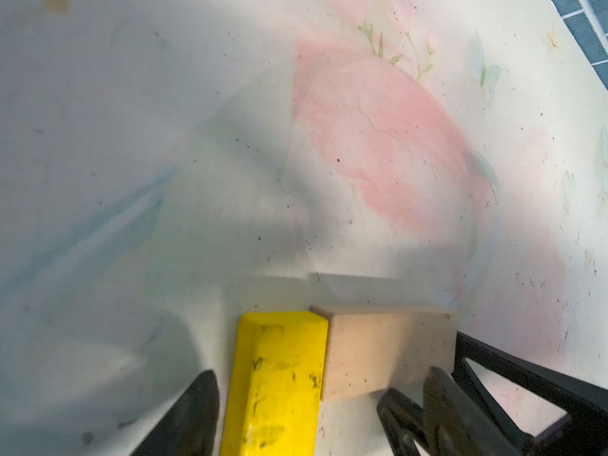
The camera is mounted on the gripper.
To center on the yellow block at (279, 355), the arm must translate left.
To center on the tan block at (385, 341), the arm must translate right.
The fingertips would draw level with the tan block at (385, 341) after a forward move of 3.1 centimetres.
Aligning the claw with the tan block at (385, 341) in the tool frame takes 2.7 centimetres right and 2.4 centimetres down.
